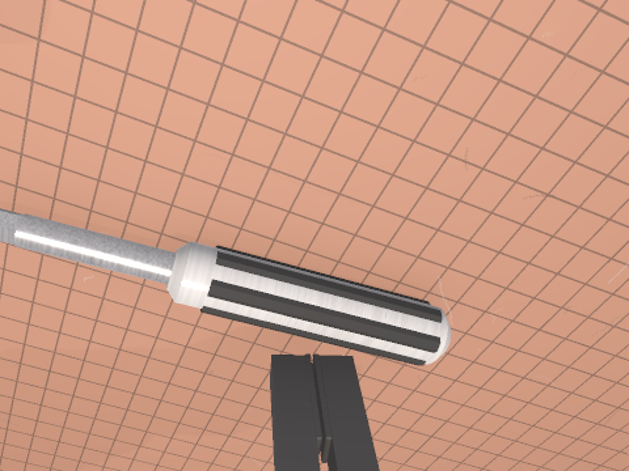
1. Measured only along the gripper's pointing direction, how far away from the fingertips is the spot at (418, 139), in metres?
0.014 metres.
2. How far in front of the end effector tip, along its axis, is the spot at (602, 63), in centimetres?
1.3 centimetres.
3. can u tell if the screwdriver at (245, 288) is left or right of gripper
Left.
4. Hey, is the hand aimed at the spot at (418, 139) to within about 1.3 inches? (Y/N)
N.
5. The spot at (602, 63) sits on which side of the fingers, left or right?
Right.
